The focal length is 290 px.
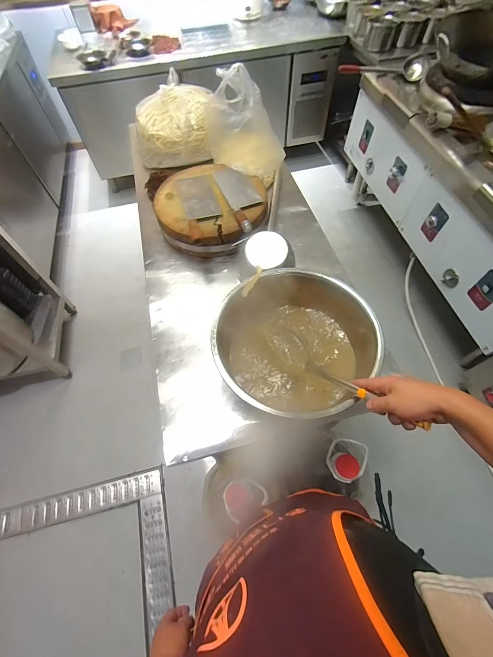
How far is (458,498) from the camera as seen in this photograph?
1115 millimetres

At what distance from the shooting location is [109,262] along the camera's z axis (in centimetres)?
211.5

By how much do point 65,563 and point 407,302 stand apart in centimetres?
212.5

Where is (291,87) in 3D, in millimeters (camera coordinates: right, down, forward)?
(336, -1785, 2164)

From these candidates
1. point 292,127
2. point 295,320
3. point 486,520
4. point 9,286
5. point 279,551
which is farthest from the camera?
point 292,127

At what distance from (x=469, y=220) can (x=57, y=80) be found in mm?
2409

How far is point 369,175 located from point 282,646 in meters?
2.02

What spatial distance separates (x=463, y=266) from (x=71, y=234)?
2552 mm

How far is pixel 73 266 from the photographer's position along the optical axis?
2.10 meters

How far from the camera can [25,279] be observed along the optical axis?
157.9cm

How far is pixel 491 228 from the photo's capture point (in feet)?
3.48

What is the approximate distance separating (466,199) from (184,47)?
2.09 metres

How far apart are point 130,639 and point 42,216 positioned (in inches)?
87.22

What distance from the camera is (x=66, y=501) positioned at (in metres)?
1.31

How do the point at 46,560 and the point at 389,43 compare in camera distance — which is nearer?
the point at 46,560

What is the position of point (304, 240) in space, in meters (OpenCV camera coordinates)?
(0.191, -0.291, 0.970)

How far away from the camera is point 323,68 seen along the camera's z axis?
6.923ft

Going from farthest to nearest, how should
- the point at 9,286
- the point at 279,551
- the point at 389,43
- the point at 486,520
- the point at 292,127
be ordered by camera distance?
the point at 292,127 > the point at 389,43 > the point at 9,286 > the point at 486,520 > the point at 279,551

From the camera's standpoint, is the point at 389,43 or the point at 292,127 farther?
the point at 292,127

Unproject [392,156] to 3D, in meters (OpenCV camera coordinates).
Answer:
(0.758, -0.897, 1.523)

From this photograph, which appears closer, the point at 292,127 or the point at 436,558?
the point at 436,558

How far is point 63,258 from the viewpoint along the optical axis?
2149 mm

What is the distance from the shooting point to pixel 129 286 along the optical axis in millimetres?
1983
